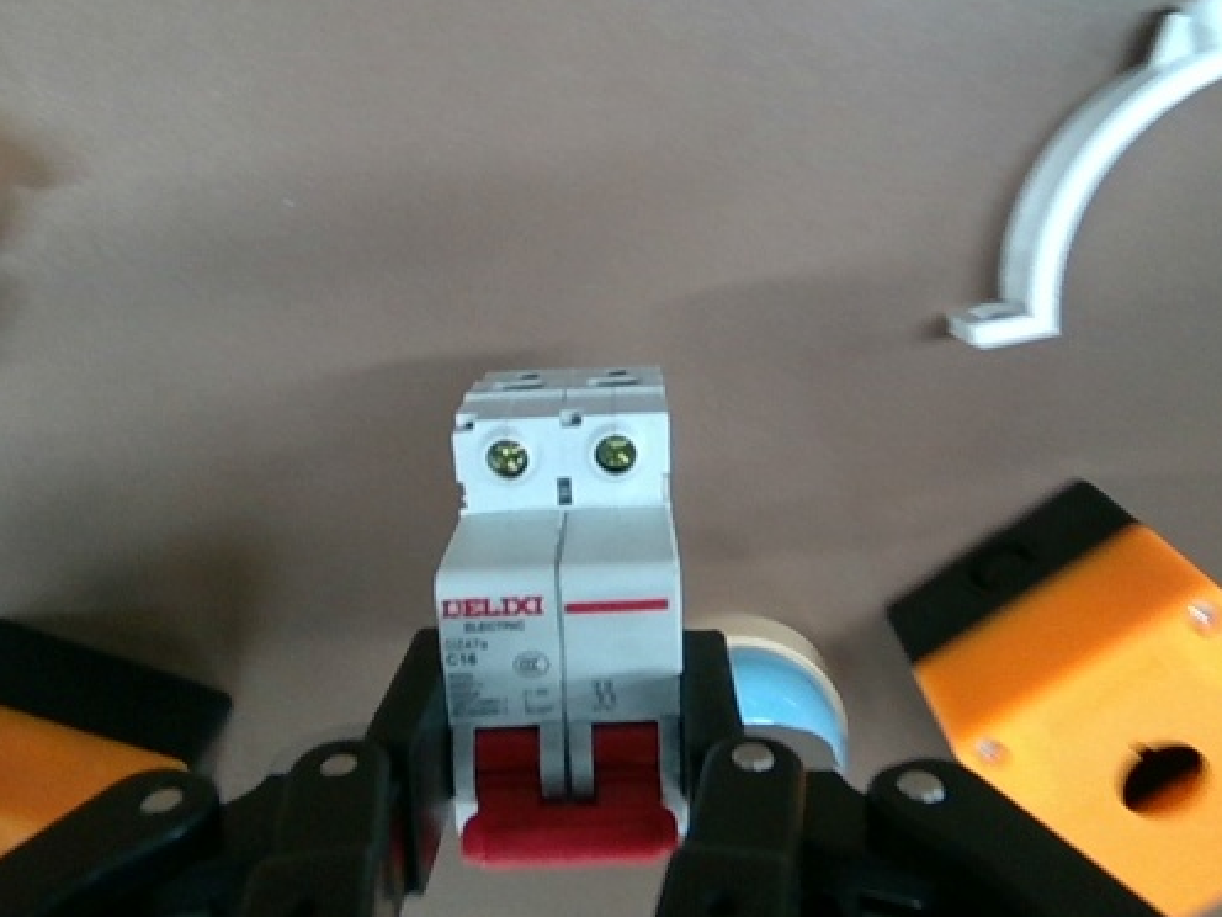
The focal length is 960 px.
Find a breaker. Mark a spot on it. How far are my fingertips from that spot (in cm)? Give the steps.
Where the fingertips would meet: at (569, 679), depth ≈ 16.4 cm
Breaker: at (567, 575), depth ≈ 13.9 cm
Ahead = object depth − fingertip depth = 13.9 − 16.4 = -2.5 cm
Right of the fingertips ≈ 0.1 cm
Down from the fingertips ≈ -2.4 cm
Total distance = √(ahead² + right² + down²) = √((-2.5)² + 0.1² + (-2.4)²) = 3.5 cm
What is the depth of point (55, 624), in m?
0.28
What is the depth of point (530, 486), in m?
0.16
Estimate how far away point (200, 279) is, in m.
0.26
